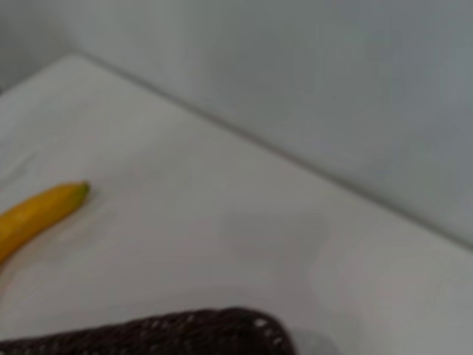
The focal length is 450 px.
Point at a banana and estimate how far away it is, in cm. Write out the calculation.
Position in the image: (37, 214)
Endpoints: (26, 199), (47, 229)
Apparent size = √((47 − 26)² + (229 − 199)²) = 37 px
Physical size ≈ 3.8 cm
Distance from the camera = focal length × physical size / apparent size = 450 × 3.8 / 37 = 46.2 cm
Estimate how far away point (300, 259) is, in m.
0.418
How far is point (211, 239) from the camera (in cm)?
44.8
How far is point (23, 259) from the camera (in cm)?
47.0
